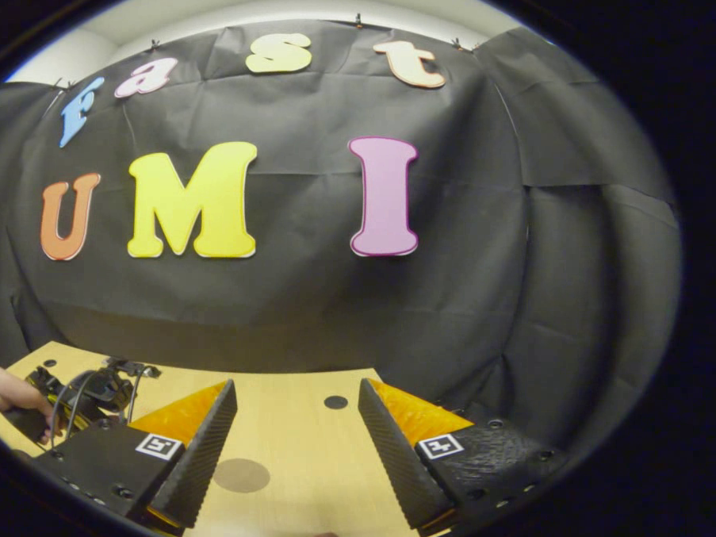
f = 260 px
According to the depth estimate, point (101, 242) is 39.0 centimetres from the camera.
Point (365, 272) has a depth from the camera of 57.5 centimetres.
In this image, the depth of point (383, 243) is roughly 56.2 centimetres.
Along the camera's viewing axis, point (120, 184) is 40.1 centimetres out.
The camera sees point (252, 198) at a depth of 50.9 centimetres.
